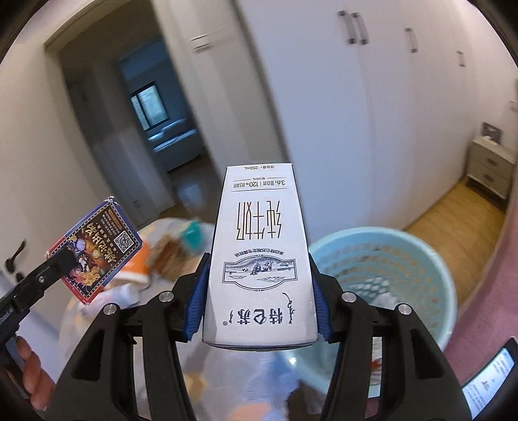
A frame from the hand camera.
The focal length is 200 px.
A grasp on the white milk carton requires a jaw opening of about 5.2 cm.
